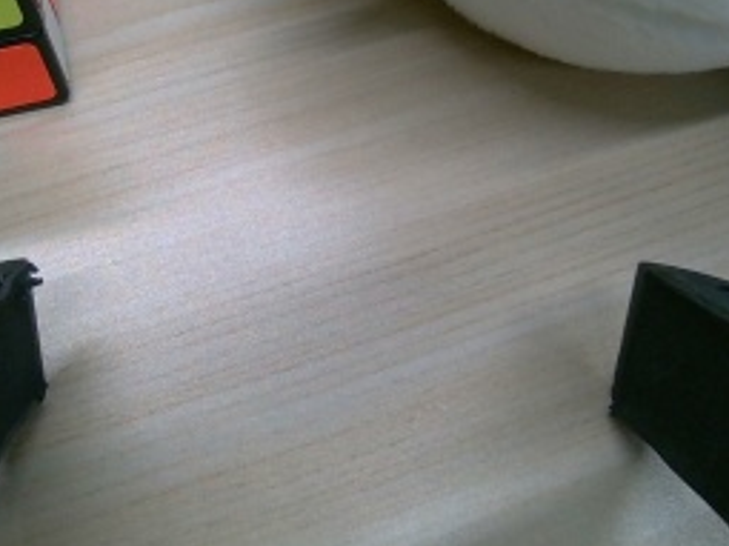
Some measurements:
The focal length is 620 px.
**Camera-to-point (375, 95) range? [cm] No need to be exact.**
~13 centimetres

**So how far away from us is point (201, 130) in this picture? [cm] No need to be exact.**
~12 centimetres

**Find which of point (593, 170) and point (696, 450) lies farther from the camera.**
point (593, 170)

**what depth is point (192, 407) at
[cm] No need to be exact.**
~9 centimetres

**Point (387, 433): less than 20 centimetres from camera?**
yes

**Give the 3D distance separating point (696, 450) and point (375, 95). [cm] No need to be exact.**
~8 centimetres

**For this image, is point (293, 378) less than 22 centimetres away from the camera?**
yes

